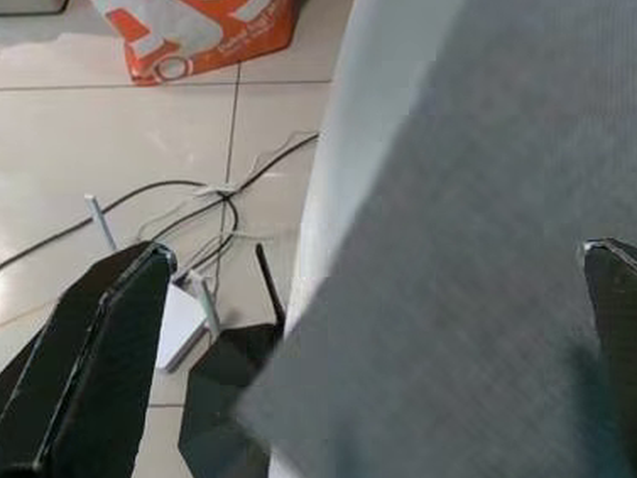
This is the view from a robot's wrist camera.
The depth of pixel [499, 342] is 20.1 cm.
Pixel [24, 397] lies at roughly 7.6 cm from the camera.
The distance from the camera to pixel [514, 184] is 21.2 cm.
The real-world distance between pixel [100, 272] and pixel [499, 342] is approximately 13.4 cm.
